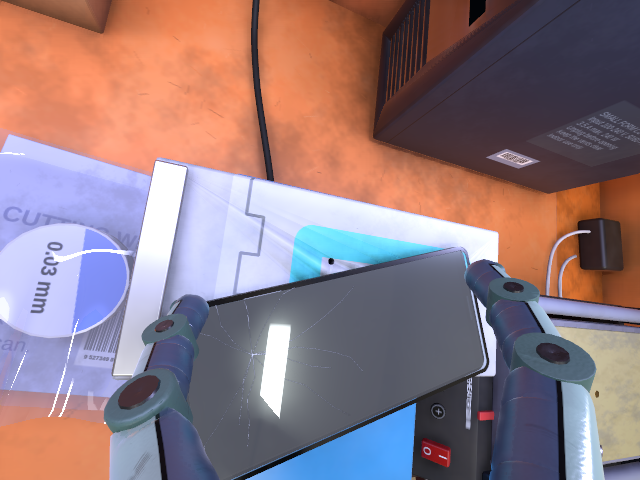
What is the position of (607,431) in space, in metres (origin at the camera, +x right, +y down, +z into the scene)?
(0.233, 0.155, 0.229)

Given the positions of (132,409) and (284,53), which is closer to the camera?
(132,409)

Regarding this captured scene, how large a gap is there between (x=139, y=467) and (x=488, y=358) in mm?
167

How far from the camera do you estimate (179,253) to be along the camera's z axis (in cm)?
11.2

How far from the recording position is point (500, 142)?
0.265 meters

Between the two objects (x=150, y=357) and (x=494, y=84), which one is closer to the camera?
(x=150, y=357)

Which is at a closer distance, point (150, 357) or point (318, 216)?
point (150, 357)

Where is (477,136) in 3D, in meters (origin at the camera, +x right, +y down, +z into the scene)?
(0.145, -0.095, 0.259)

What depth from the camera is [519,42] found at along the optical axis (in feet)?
0.529

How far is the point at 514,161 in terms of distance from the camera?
29.7cm

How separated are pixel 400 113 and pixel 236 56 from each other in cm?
15.5

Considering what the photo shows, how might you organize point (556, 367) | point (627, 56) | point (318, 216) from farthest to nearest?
point (627, 56) → point (318, 216) → point (556, 367)

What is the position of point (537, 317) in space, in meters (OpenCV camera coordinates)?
(0.046, 0.017, 0.060)

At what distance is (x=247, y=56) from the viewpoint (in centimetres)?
25.6

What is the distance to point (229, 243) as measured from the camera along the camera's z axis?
0.390 feet

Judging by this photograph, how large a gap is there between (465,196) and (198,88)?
29.9 cm

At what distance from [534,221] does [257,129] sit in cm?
36.4

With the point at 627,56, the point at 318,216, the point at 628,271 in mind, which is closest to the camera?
the point at 318,216

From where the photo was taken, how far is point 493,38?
162 millimetres

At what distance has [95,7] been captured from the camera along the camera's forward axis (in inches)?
7.92

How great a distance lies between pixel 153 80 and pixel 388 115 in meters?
0.201

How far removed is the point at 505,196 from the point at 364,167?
0.659 feet

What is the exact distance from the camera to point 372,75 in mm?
302
